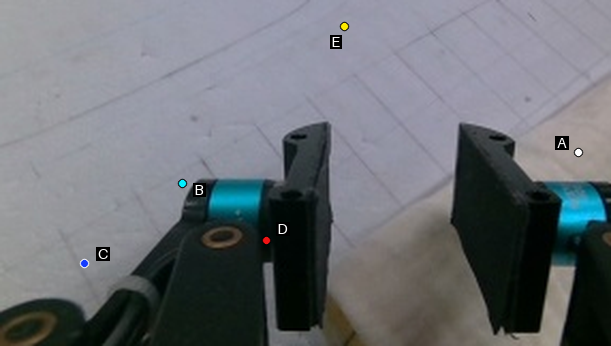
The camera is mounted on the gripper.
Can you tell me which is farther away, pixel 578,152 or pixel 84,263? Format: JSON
{"value": "pixel 578,152"}
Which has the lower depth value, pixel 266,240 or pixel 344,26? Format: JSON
{"value": "pixel 266,240"}
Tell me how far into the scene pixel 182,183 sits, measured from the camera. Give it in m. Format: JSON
{"value_m": 0.134}
